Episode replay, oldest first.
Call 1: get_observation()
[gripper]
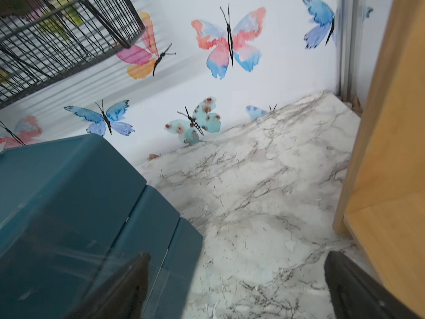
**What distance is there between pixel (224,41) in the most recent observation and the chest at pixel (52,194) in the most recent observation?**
37.4 cm

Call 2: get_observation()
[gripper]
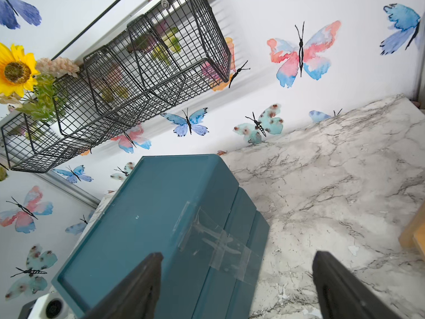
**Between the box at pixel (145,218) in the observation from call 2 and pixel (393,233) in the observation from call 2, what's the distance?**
37.3 cm

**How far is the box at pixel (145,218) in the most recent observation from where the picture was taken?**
25.0 cm

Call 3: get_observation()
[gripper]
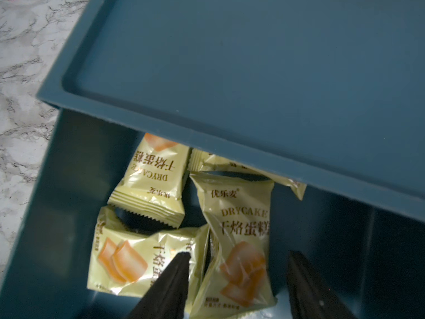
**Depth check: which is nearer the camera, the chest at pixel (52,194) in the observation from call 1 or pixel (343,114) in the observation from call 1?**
the chest at pixel (52,194) in the observation from call 1

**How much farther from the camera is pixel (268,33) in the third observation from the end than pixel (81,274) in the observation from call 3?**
23.5 cm

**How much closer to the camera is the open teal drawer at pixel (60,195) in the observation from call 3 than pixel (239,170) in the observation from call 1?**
27.6 cm

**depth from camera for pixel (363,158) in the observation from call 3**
5.9 cm

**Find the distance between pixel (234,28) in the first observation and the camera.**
37.1 cm

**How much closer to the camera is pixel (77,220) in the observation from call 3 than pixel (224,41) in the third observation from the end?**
25.9 cm

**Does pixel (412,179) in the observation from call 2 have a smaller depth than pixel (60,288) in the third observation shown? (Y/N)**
N

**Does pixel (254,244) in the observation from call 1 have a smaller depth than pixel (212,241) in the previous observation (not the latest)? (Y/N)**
N

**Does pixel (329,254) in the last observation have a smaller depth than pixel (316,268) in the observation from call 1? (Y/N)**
Y

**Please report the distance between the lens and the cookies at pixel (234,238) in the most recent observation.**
10.2 cm

